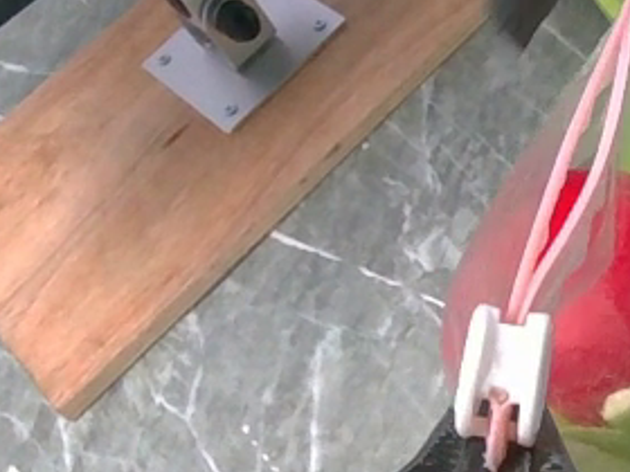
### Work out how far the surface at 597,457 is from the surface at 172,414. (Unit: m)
The direct distance between the surface at 597,457 and the surface at 172,414 works out to 0.405 m.

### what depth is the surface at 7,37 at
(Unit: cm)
Along the camera's viewing axis, the surface at 7,37 is 76.5 cm out.

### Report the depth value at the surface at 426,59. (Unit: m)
Along the camera's viewing axis, the surface at 426,59 is 0.572 m out.

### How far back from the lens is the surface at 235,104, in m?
From where the picture was taken, the surface at 235,104 is about 0.611 m away.

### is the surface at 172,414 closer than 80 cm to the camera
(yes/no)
yes

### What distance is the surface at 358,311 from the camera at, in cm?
From the lens, the surface at 358,311 is about 51.3 cm away.

